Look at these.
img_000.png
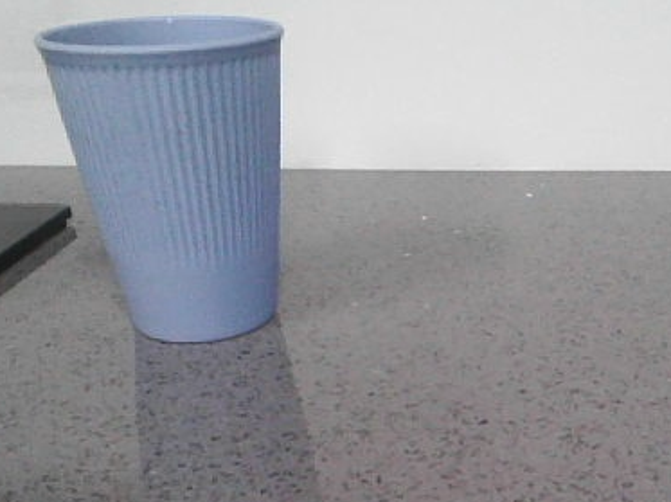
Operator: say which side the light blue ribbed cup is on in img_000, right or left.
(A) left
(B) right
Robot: (A)
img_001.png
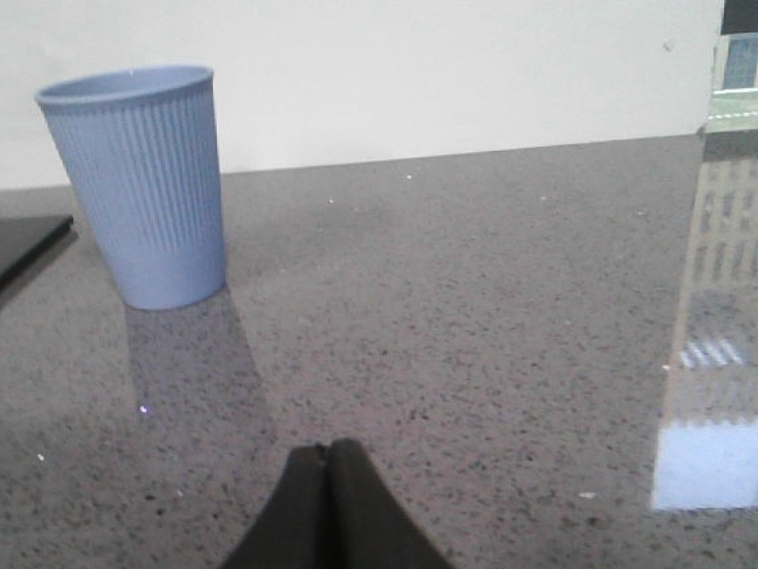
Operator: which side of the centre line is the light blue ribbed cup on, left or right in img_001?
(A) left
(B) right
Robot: (A)
